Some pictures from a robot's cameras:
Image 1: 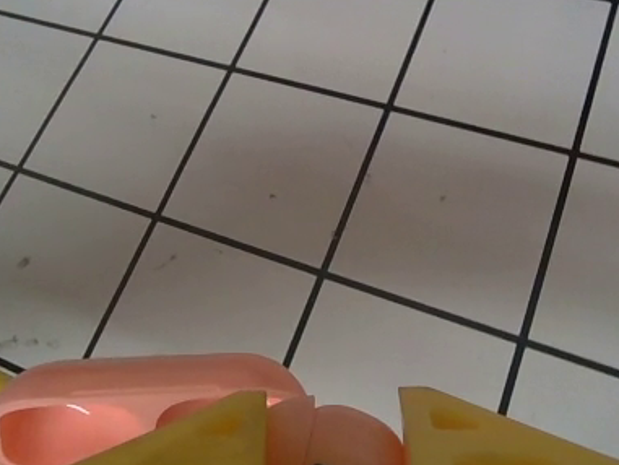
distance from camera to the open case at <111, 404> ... 12 cm
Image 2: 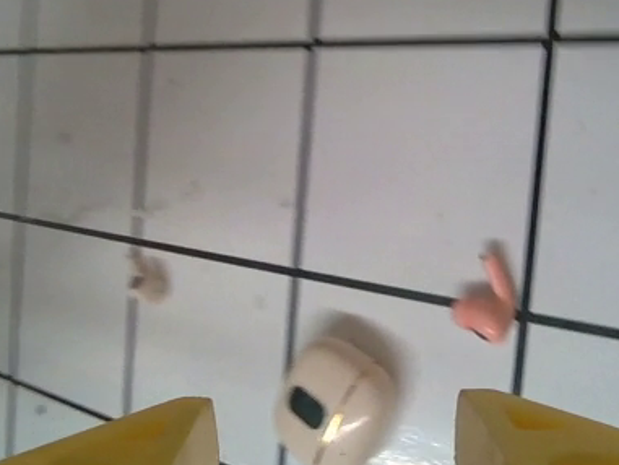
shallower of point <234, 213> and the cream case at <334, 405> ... The cream case at <334, 405>
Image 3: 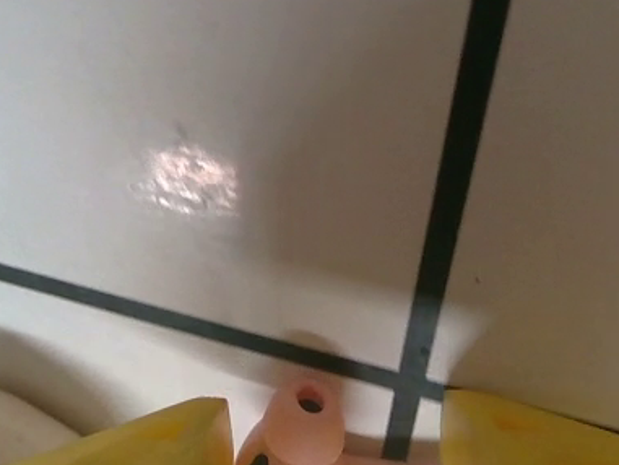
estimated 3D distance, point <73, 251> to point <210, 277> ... 2 cm
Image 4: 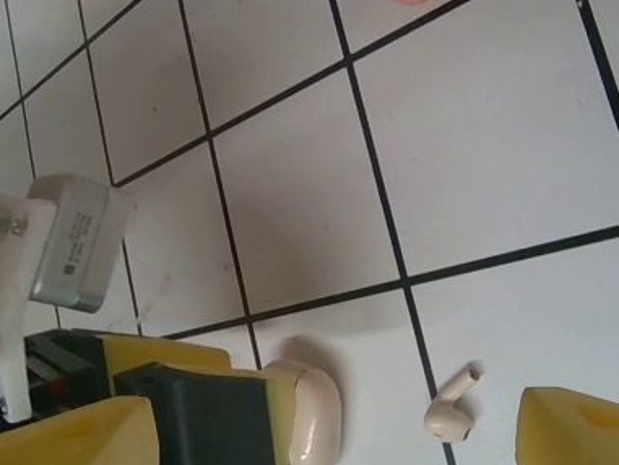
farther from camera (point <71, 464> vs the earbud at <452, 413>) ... The earbud at <452, 413>
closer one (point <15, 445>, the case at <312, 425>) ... Point <15, 445>
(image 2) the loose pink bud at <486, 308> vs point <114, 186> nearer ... The loose pink bud at <486, 308>
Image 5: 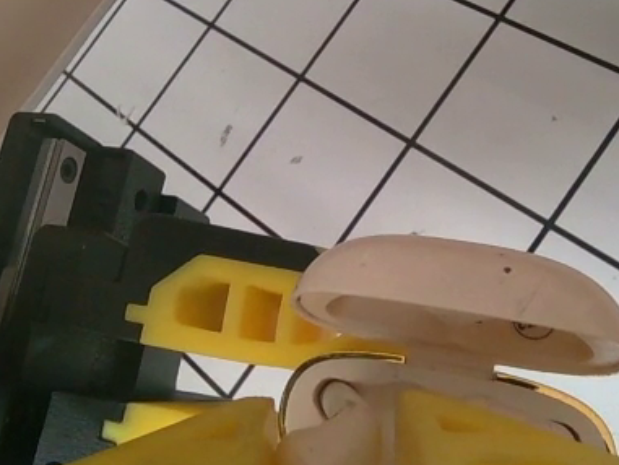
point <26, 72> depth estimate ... 57 cm
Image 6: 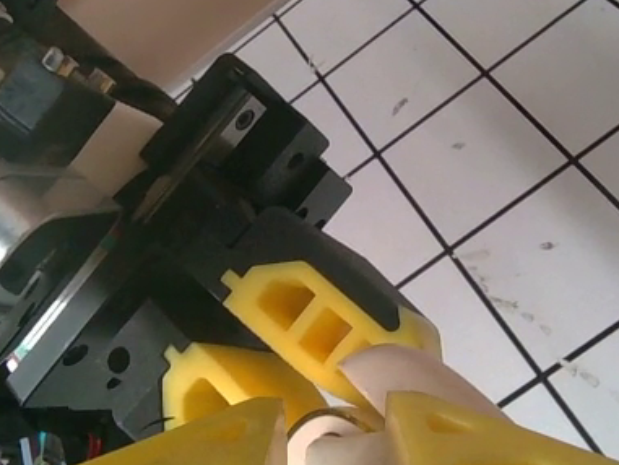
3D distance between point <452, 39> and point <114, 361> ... 42 cm
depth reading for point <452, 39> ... 50 cm
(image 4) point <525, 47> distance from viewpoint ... 23 cm
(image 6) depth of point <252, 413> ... 8 cm
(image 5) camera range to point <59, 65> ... 56 cm
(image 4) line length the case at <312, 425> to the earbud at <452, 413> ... 6 cm
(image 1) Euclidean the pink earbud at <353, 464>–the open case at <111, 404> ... 5 cm
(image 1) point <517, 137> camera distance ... 33 cm
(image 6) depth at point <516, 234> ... 41 cm
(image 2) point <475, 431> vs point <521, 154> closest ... Point <475, 431>
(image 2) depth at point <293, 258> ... 29 cm
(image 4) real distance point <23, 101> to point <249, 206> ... 26 cm
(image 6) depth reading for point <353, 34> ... 55 cm
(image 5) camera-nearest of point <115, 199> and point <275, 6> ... Point <115, 199>
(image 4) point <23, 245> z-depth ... 20 cm
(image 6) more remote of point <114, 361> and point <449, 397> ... Point <114, 361>
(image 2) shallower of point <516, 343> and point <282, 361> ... Point <516, 343>
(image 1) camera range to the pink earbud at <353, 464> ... 8 cm
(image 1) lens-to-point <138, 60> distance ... 40 cm
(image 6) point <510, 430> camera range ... 8 cm
